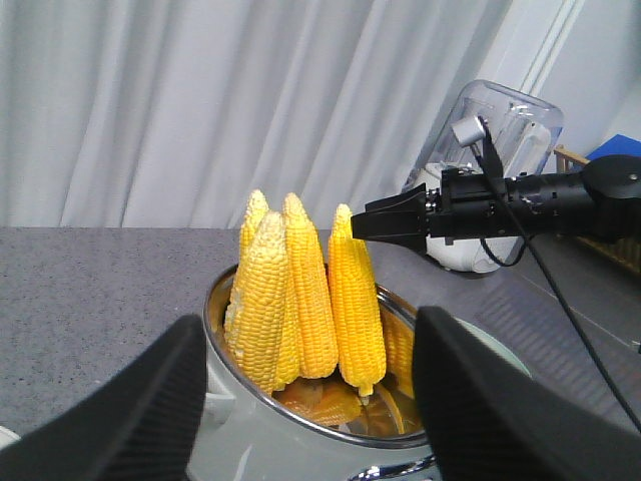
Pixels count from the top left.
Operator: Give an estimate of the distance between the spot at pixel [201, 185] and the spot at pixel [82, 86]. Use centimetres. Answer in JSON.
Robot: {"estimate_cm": 24}
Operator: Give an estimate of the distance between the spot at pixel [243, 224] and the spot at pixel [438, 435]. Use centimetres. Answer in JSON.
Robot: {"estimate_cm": 37}
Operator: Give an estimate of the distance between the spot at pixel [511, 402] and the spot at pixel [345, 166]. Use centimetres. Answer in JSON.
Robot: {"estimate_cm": 89}
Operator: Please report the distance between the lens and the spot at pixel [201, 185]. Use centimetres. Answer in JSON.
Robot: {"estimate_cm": 80}
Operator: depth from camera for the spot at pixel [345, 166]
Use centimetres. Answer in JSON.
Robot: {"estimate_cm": 96}
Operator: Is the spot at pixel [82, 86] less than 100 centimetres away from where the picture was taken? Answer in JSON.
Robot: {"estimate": true}
